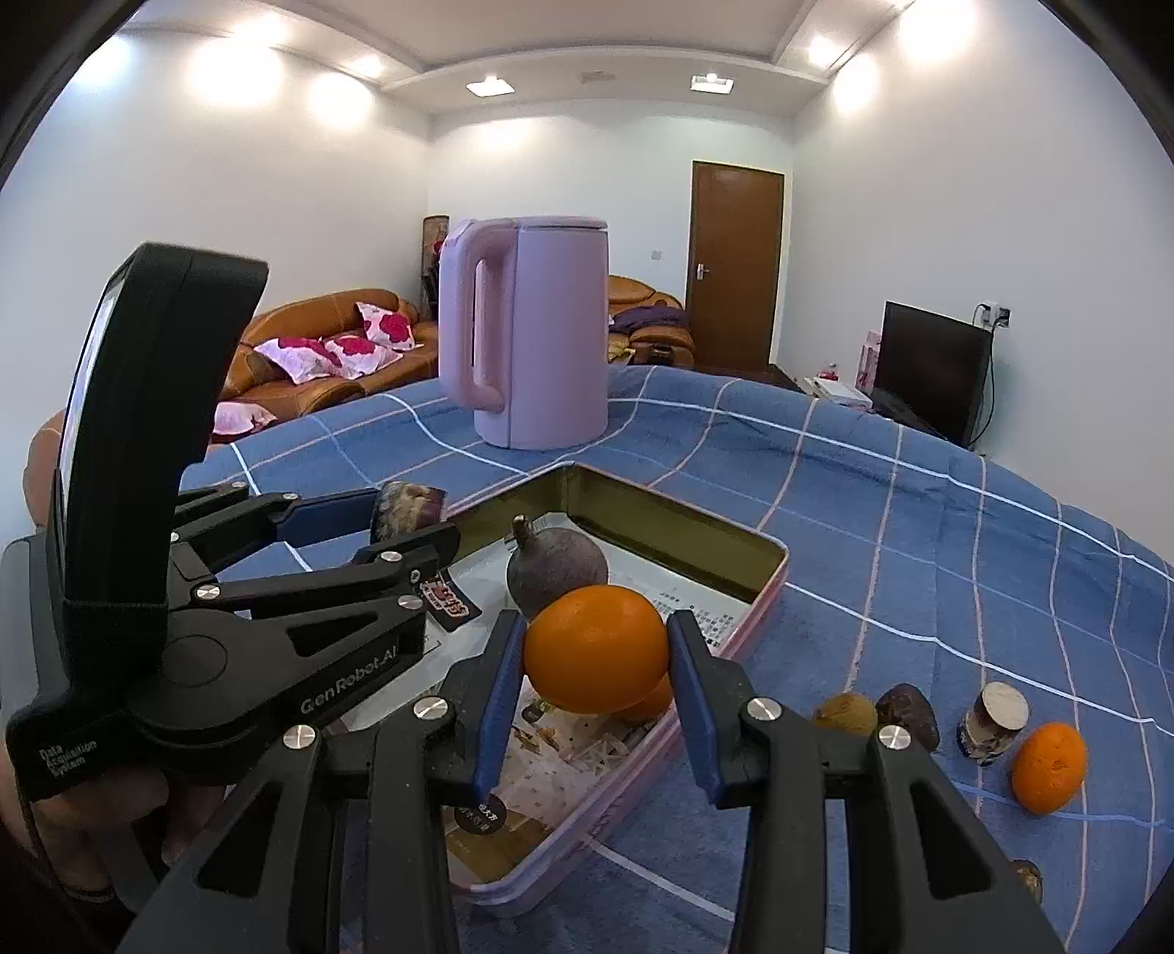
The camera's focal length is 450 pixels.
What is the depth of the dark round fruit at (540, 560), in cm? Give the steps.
Physical size: about 4.3 cm
Endpoints: (506, 577), (589, 536)
Apparent size = sqrt((589 - 506)^2 + (577 - 536)^2) = 93 px
Depth = focal length * physical size / apparent size = 450 * 4.3 / 93 = 20.8 cm
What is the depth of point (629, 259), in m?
3.682
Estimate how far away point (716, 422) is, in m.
0.406
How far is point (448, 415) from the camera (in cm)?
44.9
